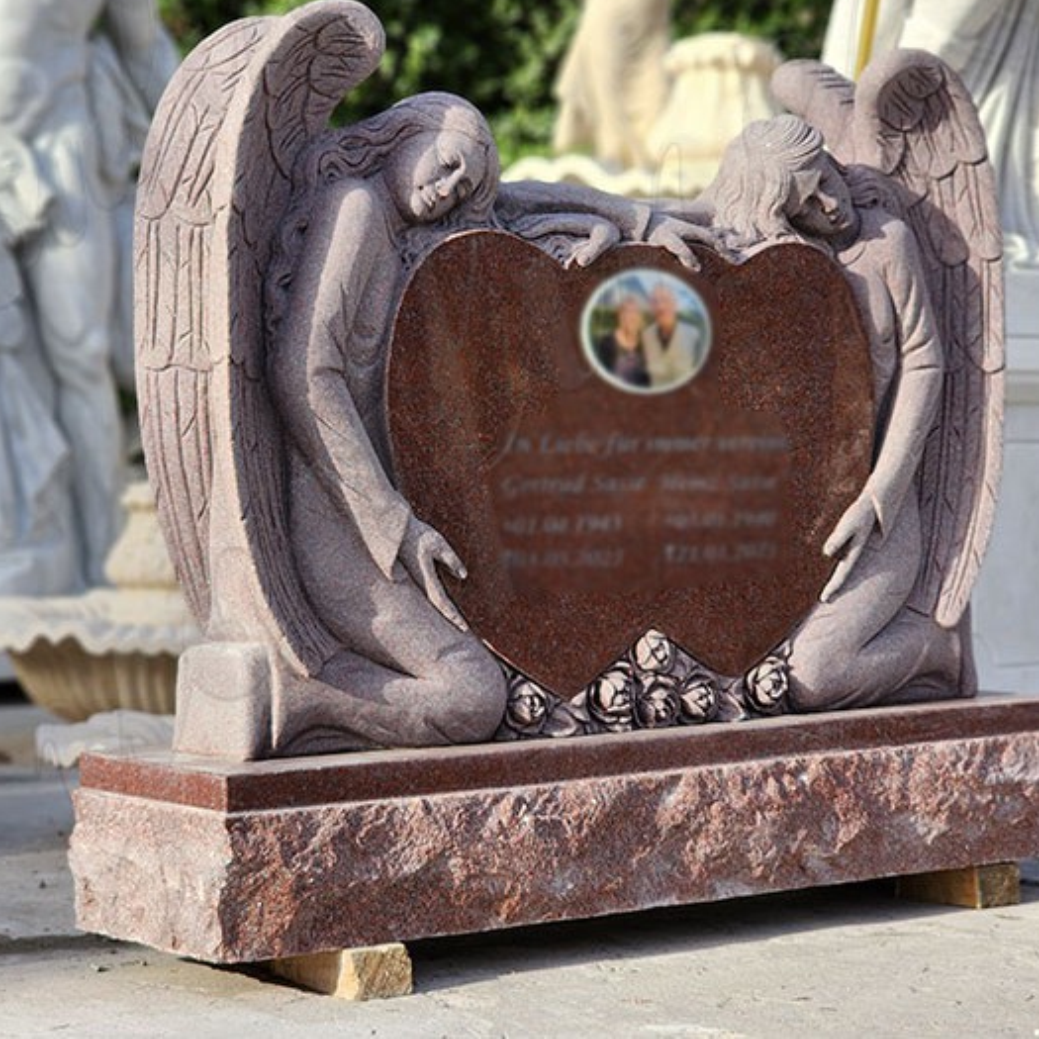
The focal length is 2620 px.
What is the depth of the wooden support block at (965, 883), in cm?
564.5
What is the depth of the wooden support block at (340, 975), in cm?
469.1
